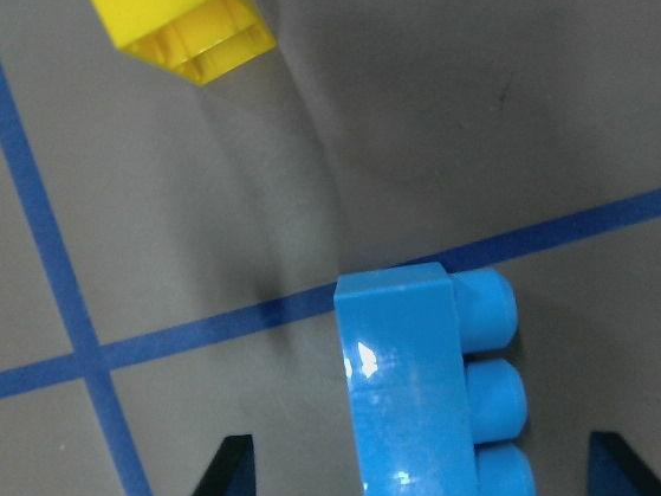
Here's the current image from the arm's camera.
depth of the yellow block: 14.3 cm
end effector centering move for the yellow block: 6.4 cm to the left, 11.9 cm up
